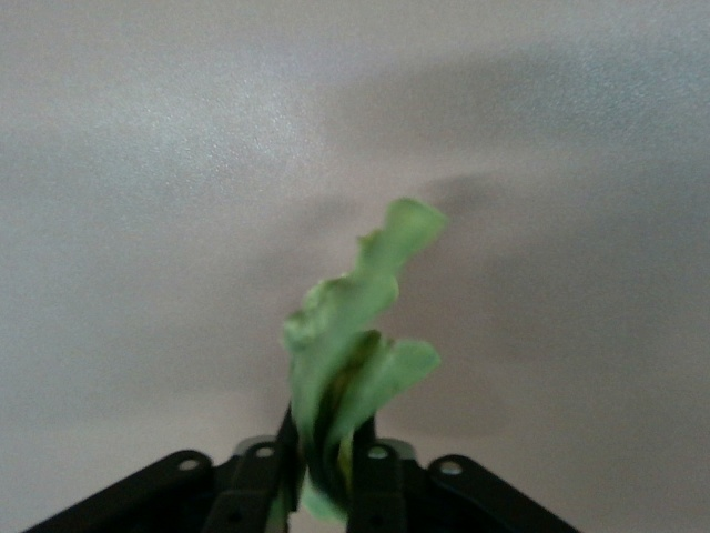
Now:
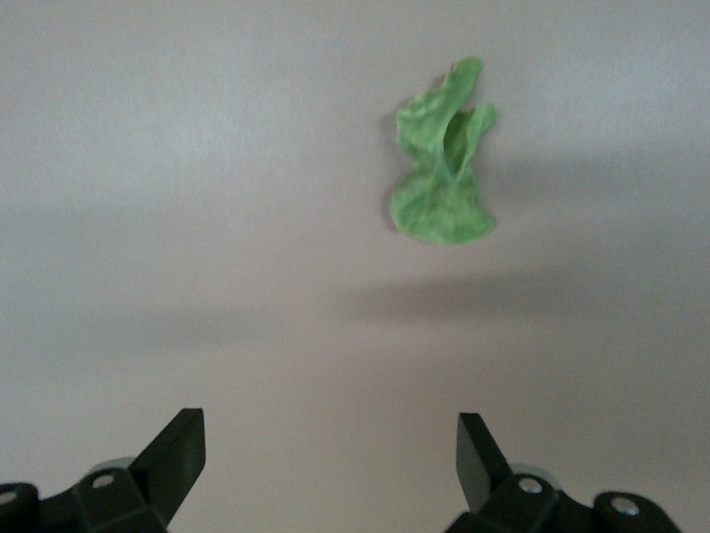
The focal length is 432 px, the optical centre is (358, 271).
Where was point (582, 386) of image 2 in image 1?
out of view
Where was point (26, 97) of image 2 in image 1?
out of view
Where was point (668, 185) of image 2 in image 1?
out of view
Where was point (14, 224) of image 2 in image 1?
out of view
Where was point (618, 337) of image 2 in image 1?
out of view
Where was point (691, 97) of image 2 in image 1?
out of view
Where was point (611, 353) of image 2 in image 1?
out of view
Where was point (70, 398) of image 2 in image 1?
out of view
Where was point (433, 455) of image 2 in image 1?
out of view
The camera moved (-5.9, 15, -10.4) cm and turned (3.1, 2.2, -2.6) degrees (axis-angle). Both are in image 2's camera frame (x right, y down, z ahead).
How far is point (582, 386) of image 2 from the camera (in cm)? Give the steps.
In image 1: out of view, so can't triangulate
Depth ≈ 36.1 cm
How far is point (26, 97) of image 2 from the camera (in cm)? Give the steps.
In image 1: out of view, so can't triangulate
Depth ≈ 31.1 cm
